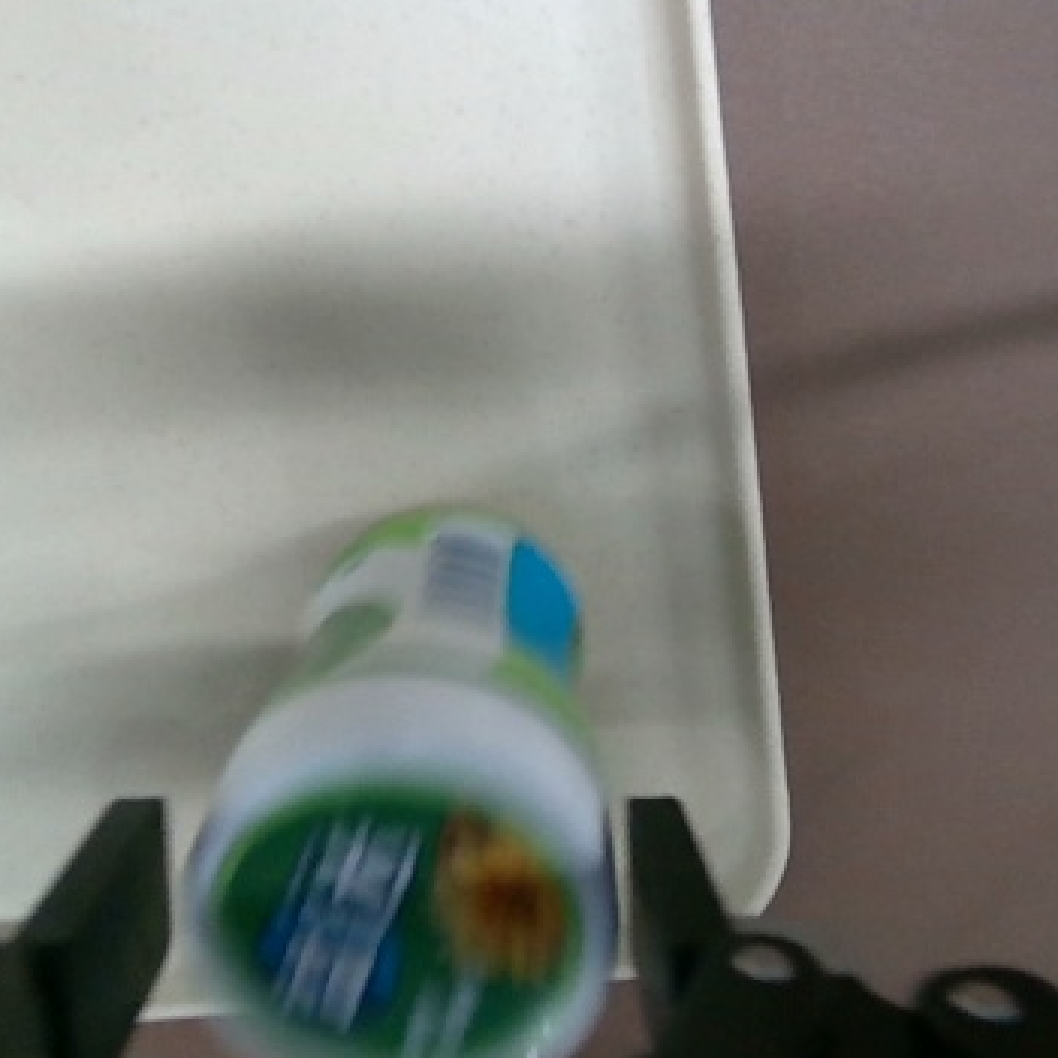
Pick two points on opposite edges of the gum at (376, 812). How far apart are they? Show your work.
Real size: about 5.0 cm
Opposite edges: (209, 812), (610, 812)
Size in pixels = 610 - 209 = 401 px
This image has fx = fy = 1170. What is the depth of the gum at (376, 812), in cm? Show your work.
Distance from the camera = focal length * real size / size in pixels = 1170 * 5.0 / 401 = 14.6 cm
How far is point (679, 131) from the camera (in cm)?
19.6
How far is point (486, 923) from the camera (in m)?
0.140
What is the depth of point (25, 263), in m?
0.210
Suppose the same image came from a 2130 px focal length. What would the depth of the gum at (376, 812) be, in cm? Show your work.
Distance from the camera = focal length * real size / size in pixels = 2130 * 5.0 / 401 = 26.6 cm
